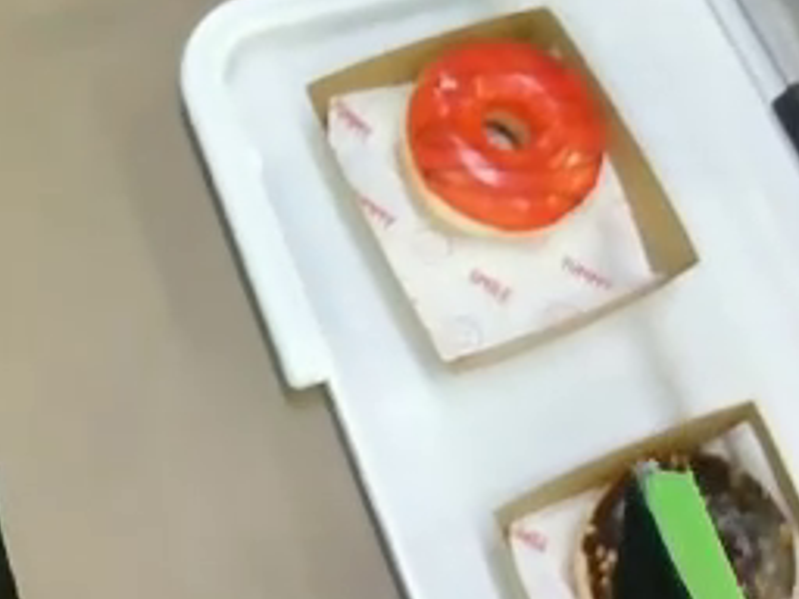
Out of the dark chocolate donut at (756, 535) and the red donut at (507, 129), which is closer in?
The dark chocolate donut is nearer the lens.

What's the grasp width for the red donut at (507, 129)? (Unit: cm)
Around 9 centimeters, I'd say.

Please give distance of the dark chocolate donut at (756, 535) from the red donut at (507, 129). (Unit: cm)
It's about 21 centimeters.

